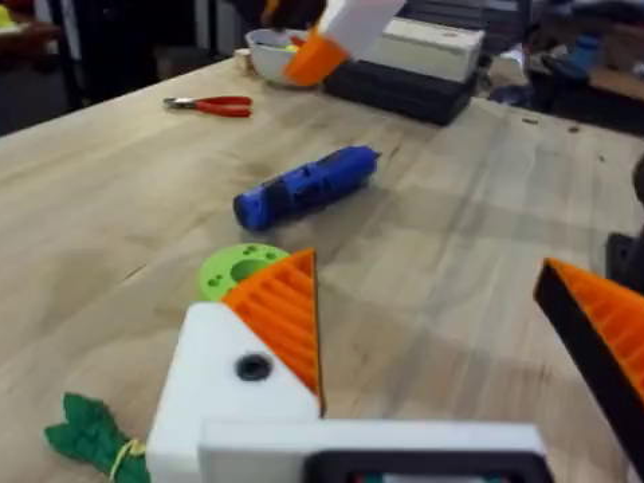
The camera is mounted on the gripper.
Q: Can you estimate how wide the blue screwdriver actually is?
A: about 5.1 centimetres
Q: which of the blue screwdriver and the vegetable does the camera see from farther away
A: the blue screwdriver
